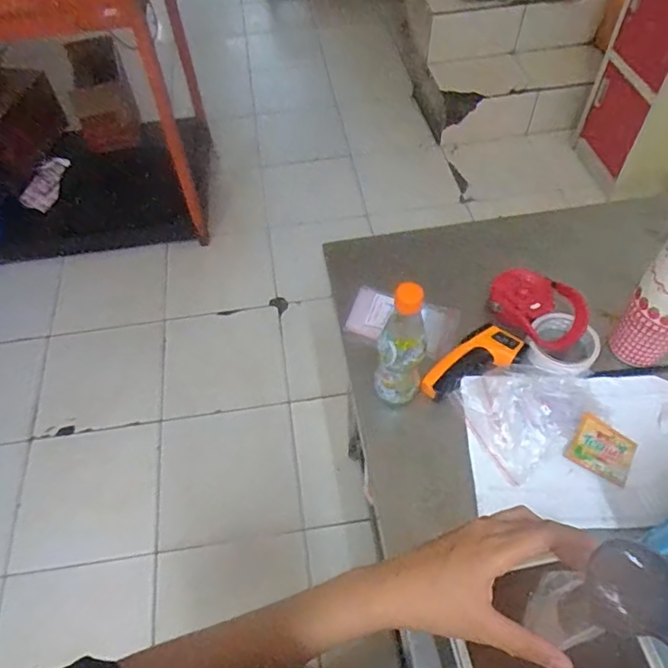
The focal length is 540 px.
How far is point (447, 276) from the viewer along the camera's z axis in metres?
0.98

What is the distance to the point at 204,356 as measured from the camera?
5.881ft

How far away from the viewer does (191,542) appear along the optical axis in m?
1.61

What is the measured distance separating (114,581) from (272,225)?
1319 millimetres

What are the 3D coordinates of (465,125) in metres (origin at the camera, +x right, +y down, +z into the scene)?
(0.550, -0.873, 2.300)

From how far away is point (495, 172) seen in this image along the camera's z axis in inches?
88.99

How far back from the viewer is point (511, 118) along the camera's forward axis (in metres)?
2.30

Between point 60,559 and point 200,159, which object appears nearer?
point 60,559

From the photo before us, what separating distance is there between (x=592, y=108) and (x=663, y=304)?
1.82 metres

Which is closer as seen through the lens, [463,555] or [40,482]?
[463,555]

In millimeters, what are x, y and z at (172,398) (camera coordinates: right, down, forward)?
(-528, 211, 1736)

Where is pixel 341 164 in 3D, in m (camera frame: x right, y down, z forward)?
(0.031, -0.708, 2.287)

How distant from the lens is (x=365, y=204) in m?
2.21

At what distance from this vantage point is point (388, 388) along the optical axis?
702mm

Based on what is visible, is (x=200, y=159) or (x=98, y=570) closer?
(x=98, y=570)

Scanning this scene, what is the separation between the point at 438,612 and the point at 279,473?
54.10 inches

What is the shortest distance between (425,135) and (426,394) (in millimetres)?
1837

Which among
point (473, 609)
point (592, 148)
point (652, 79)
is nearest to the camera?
point (473, 609)

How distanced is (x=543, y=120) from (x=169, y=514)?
7.070 ft

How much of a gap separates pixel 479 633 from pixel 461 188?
2.13 meters

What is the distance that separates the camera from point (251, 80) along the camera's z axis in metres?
2.53

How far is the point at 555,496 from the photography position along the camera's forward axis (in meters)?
0.65

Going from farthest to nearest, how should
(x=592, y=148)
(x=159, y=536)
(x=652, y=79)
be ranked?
(x=592, y=148)
(x=652, y=79)
(x=159, y=536)
